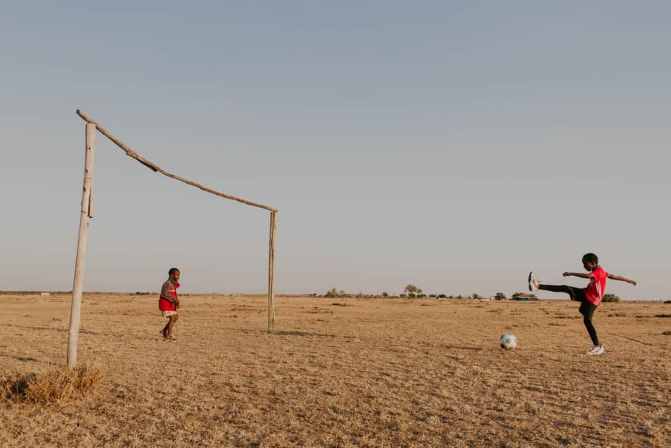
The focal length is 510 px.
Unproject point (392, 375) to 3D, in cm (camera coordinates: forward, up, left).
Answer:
(927, -276, -103)

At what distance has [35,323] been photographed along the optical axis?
2073 cm

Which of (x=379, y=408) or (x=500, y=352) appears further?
(x=500, y=352)

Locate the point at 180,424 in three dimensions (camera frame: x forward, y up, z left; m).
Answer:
(6.18, -2.43, 1.88)

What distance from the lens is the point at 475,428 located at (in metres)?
5.97

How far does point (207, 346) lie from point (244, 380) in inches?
213

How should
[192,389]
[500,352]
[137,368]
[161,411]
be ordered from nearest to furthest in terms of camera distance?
[161,411], [192,389], [137,368], [500,352]

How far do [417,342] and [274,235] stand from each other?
20.1 feet

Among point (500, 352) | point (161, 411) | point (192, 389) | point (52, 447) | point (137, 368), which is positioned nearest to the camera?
point (52, 447)

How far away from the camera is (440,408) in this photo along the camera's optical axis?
6.91m

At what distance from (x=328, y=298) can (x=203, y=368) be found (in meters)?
55.9

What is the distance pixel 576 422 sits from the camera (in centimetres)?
625

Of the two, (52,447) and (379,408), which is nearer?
(52,447)

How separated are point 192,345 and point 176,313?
5.00 feet

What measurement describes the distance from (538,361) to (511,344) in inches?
62.8

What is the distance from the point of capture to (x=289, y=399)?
291 inches

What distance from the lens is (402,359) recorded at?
445 inches

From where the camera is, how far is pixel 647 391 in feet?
26.1

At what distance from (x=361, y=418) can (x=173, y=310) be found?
389 inches

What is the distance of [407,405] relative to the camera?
23.2 ft

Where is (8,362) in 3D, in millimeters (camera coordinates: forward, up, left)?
(10305, -2801, 6630)

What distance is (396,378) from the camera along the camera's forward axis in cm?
898

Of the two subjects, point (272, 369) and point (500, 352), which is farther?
point (500, 352)
